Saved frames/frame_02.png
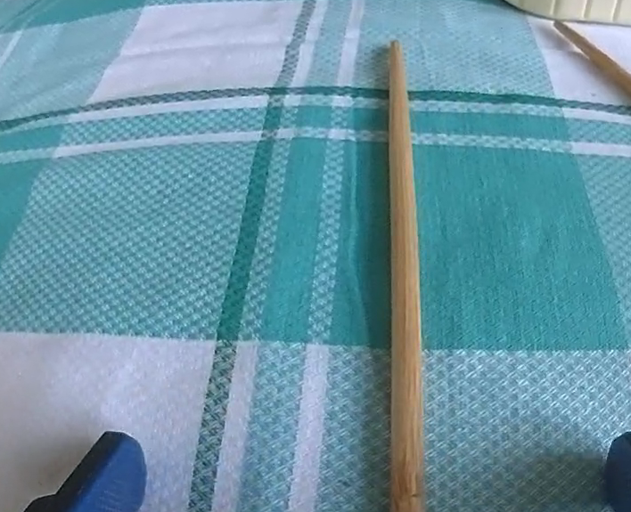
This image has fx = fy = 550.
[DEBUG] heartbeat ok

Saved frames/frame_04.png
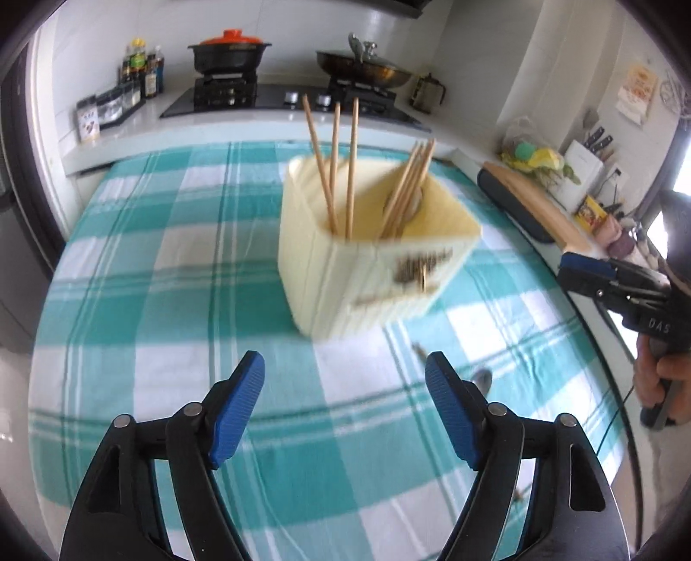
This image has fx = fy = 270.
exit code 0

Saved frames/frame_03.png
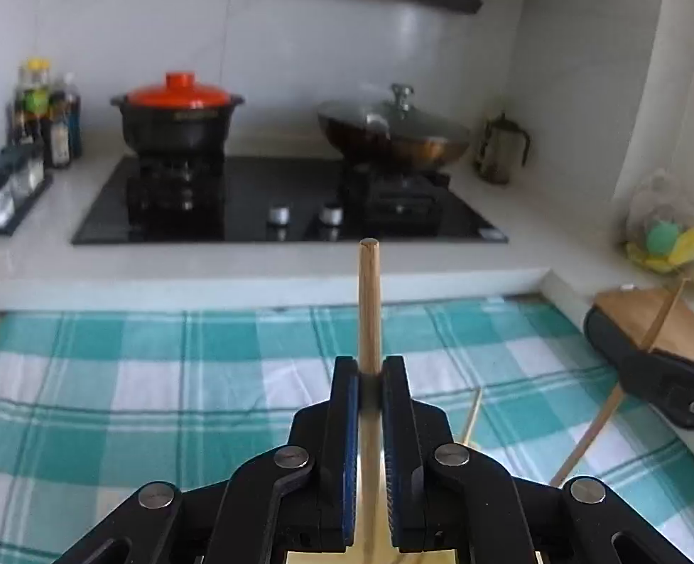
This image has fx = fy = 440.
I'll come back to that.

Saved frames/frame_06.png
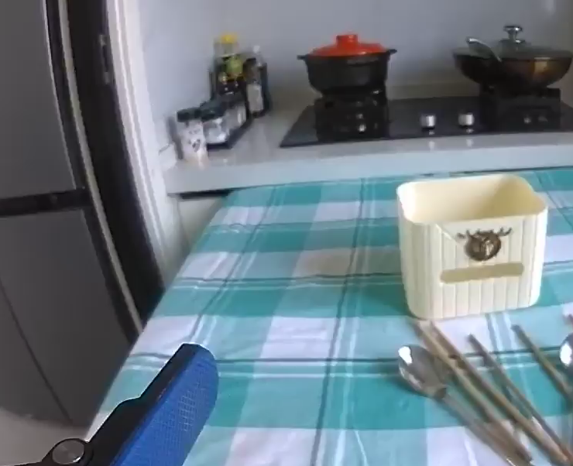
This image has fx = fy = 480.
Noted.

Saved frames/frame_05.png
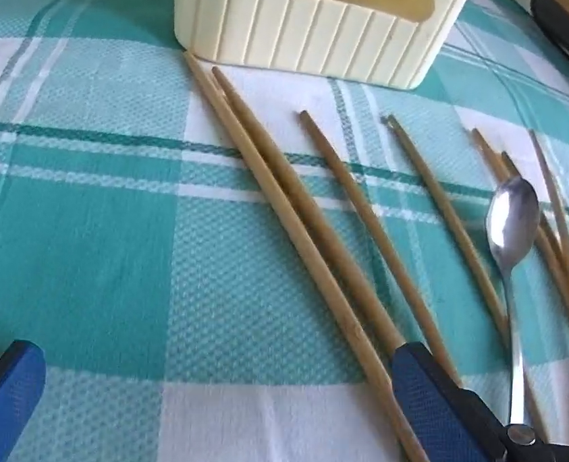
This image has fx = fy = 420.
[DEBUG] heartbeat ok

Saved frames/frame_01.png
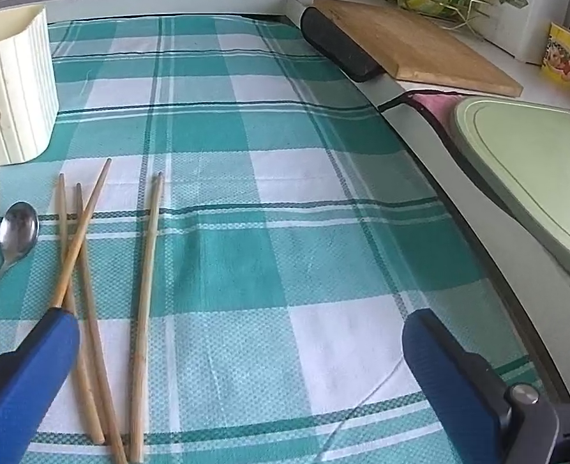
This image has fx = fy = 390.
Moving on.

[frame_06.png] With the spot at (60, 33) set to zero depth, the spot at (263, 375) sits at -357 mm.
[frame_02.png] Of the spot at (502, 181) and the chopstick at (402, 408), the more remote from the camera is the spot at (502, 181).
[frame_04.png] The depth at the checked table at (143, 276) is 244 mm.
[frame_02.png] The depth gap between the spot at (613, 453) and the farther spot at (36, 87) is 119 mm.
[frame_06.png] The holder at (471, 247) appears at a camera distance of 475 mm.
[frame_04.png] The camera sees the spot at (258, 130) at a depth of 470 mm.
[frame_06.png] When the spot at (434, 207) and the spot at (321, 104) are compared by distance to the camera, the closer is the spot at (434, 207).
